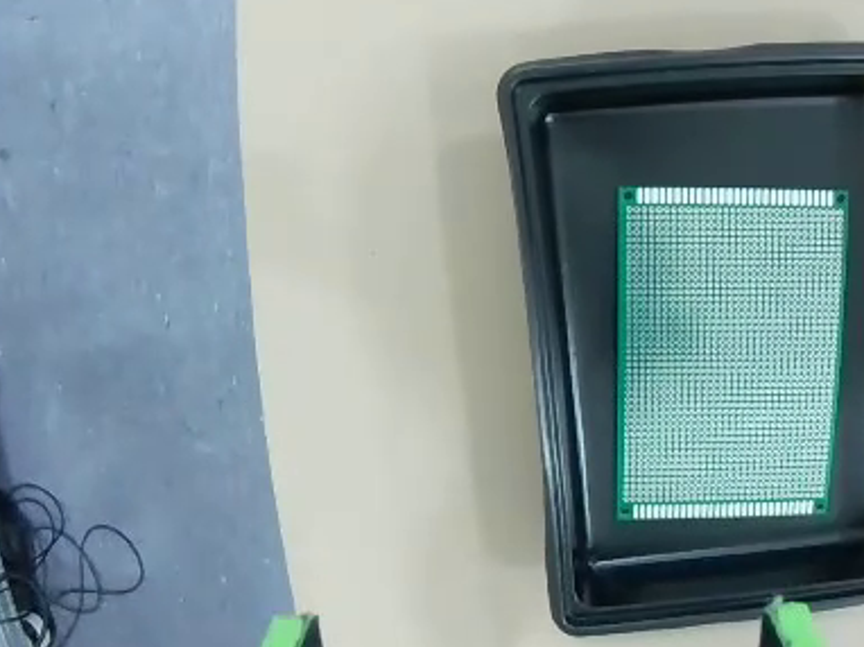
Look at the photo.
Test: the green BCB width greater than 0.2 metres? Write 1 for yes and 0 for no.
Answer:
0
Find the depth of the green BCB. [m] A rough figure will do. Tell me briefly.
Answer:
The distance between the lens and the green BCB is 0.28 metres.
